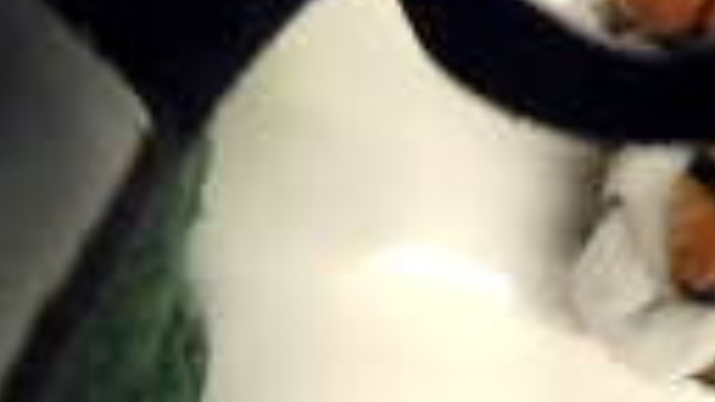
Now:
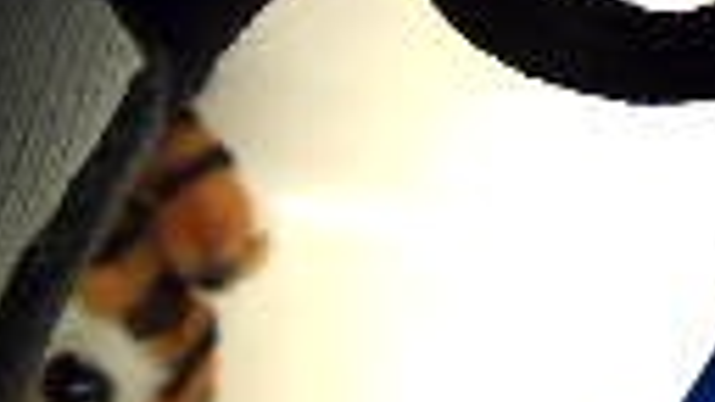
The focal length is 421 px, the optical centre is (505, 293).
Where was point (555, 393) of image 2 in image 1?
out of view
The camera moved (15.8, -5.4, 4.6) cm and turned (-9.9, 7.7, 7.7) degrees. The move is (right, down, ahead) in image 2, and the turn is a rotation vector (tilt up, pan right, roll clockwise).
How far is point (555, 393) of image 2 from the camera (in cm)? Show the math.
Same point in image 1: out of view, so can't triangulate
Depth ≈ 15.6 cm
